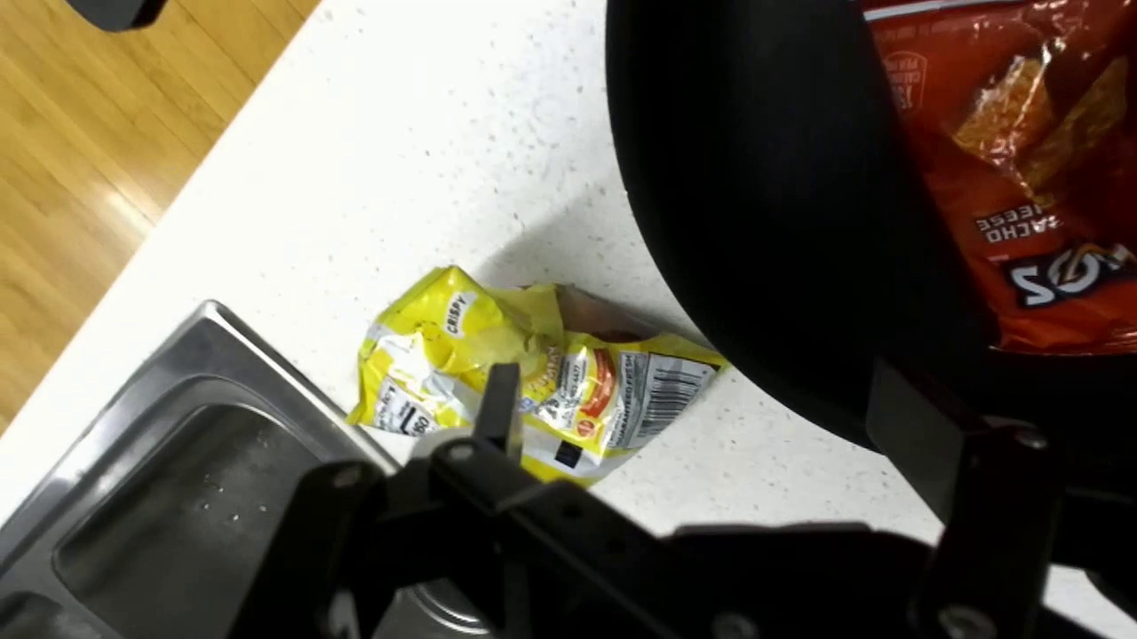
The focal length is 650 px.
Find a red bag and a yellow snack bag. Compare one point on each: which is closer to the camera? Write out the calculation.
Red bag: pixel (1008, 69), depth ≈ 19.9 cm
Yellow snack bag: pixel (614, 374), depth ≈ 25.4 cm
Compare the depths: 19.9 < 25.4
Answer: red bag
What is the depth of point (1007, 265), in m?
0.226
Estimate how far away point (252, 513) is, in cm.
44.9
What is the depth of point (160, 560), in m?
0.511
